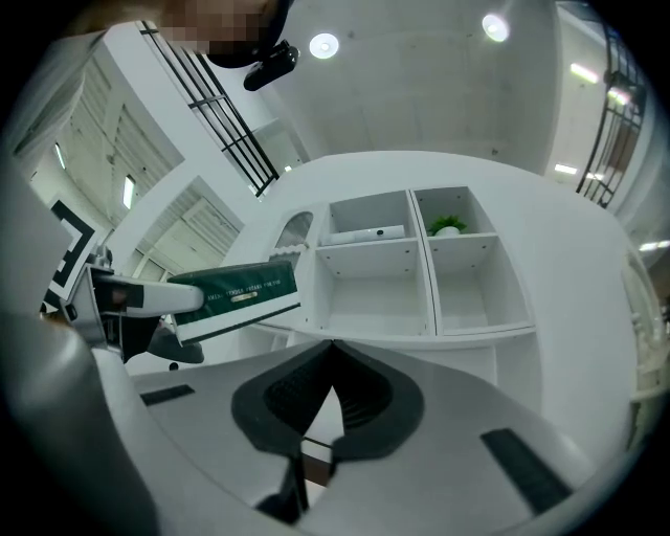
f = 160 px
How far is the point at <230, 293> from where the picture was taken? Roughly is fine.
159 mm.
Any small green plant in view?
Yep.
